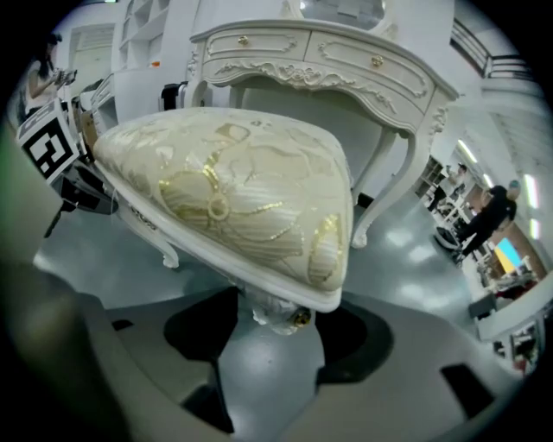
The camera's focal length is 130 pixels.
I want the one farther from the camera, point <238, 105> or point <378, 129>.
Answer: point <238, 105>
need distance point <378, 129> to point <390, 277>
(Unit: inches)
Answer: 32.2 inches
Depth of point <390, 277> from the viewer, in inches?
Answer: 21.1 inches
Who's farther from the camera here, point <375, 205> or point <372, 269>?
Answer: point <372, 269>
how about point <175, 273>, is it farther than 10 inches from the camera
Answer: yes
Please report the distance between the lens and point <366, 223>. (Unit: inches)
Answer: 20.2 inches
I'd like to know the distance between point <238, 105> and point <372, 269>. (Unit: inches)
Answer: 48.1 inches
